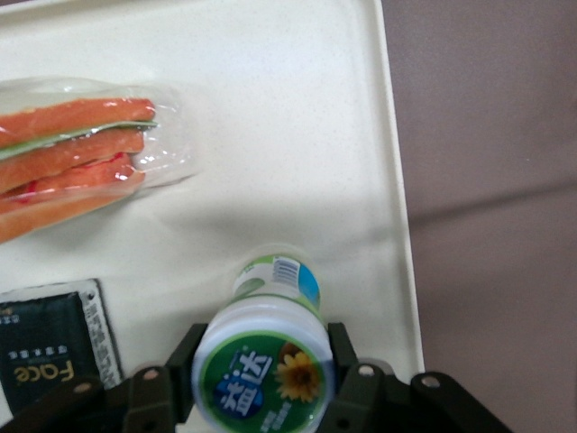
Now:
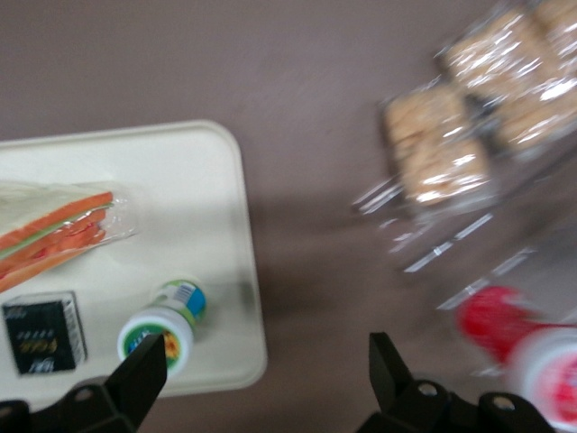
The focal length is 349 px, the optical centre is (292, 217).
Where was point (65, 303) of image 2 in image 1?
[85, 296]
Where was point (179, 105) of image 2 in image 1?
out of view
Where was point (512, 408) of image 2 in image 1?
on the gripper
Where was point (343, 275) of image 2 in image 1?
[554, 230]
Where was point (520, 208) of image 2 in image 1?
out of view
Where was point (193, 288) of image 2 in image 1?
[296, 264]
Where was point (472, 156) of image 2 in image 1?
out of view
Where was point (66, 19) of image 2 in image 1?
out of view
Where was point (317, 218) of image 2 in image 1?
[511, 128]
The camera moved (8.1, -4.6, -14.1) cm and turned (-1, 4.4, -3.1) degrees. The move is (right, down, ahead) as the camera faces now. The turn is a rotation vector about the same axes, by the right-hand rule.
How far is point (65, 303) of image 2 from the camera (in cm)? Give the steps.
Same point in image 1: (85, 296)
Lens distortion: small
Corrected for the turn = (85, 296) rotated by (1, -4.4, 3.1) degrees = (44, 281)
Disparity in y = 281 - 303 = -22 px
Pixels from centre = 281 - 217 = 64 px
Depth = (focal length × move down - pixels from centre × move ahead) / disparity = (349 × (-4.6) - 64 × (-14.1)) / (-22) = (-1605.4 - (-902.4)) / (-22) = -703 / (-22) = 32.0 cm
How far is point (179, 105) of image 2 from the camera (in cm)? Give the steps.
Same point in image 1: out of view, so can't triangulate
Depth by eye ≈ 30.8 cm
